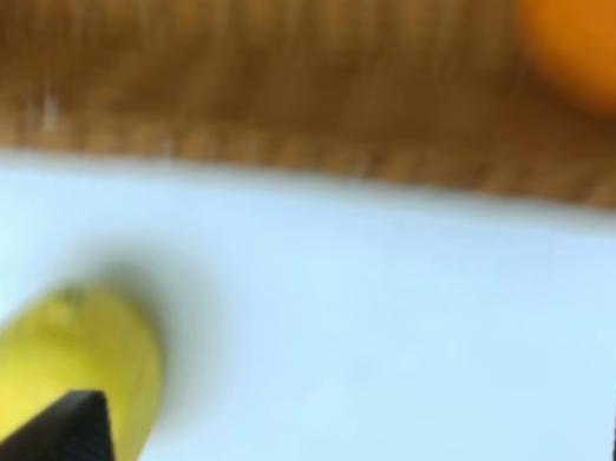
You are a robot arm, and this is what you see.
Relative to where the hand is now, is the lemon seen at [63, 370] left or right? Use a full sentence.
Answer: To reach the lemon seen at [63, 370], the hand has to go left.
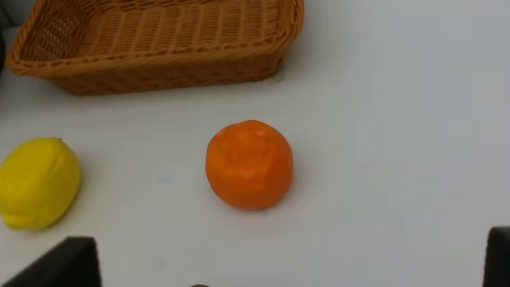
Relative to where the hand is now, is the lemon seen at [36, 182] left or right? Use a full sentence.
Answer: To reach the lemon seen at [36, 182], the hand has to go left.
